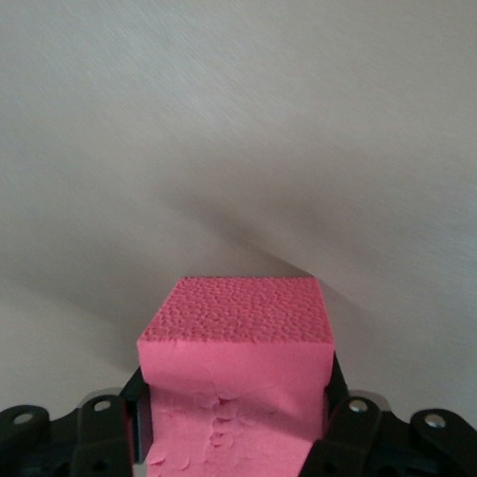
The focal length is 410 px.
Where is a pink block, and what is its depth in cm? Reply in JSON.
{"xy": [235, 350], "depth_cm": 12.4}
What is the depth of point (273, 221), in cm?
17.4
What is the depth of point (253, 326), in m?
0.13
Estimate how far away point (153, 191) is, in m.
0.17
